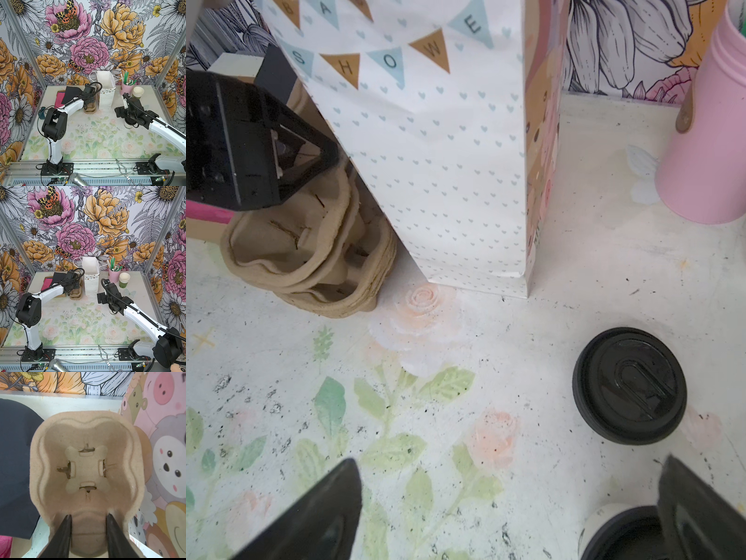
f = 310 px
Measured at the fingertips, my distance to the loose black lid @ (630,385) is 7.2 in.
